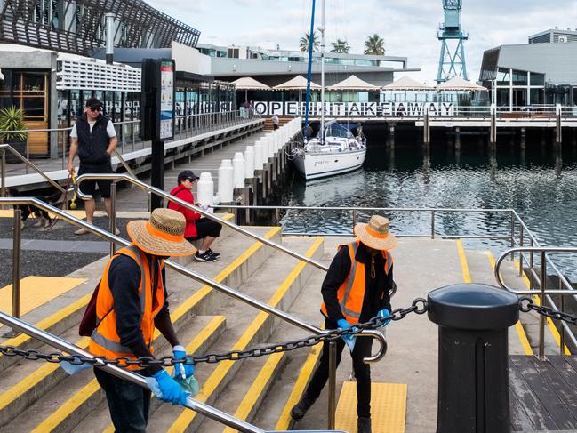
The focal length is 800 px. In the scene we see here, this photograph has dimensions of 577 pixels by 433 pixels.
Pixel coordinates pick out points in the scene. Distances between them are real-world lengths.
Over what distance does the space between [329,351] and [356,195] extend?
114ft

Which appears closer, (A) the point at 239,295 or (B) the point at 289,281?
(A) the point at 239,295

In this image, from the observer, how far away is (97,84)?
78.8 feet

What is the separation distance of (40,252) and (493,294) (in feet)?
22.1

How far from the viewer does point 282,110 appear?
246 feet

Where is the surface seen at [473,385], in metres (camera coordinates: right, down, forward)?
(1.02, 0.93, 4.42)

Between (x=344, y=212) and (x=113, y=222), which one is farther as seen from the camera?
(x=344, y=212)

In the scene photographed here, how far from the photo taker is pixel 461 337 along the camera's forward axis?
171 inches

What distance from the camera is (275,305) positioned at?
31.4 feet

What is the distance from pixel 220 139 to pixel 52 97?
22.4 meters

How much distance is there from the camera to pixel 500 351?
4.40 m

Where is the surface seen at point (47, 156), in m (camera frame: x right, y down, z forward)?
(-6.03, -1.51, 20.12)

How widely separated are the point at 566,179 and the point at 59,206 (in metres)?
40.2

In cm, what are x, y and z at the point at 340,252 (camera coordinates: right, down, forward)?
(40, 28, 622)

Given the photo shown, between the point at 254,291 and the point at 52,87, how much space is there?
13.5m

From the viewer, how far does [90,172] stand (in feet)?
34.8

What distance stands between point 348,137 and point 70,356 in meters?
46.4

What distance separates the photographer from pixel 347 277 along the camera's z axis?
625cm

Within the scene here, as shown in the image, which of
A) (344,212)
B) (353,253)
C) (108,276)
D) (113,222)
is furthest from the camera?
(344,212)

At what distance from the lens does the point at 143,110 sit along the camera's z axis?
8.93 m

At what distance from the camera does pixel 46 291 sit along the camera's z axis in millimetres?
7750

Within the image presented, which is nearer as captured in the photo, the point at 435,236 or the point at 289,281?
the point at 289,281

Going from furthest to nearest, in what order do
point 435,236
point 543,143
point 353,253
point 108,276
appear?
point 543,143
point 435,236
point 353,253
point 108,276
